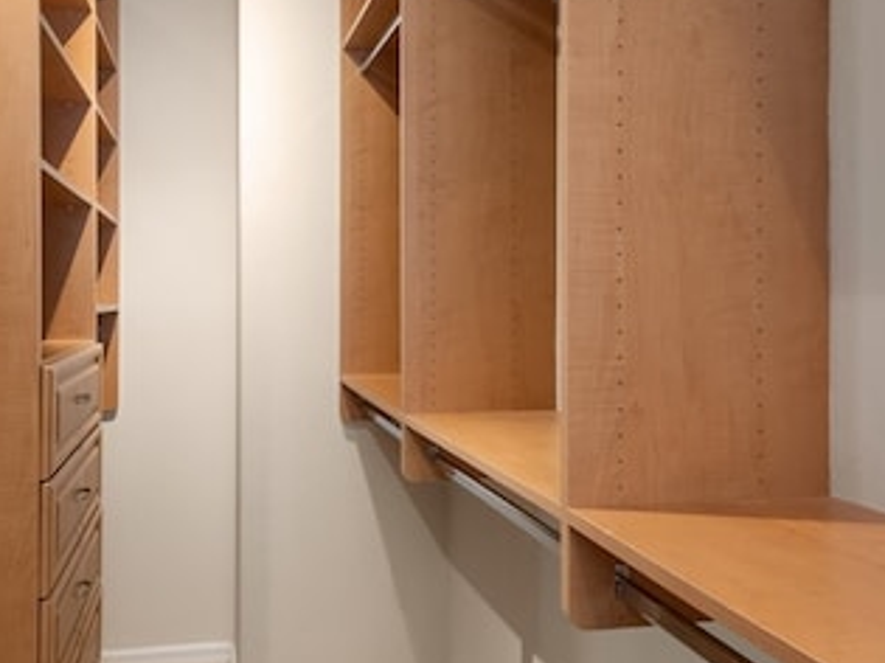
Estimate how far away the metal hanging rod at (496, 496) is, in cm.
145.4
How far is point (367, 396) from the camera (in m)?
2.484
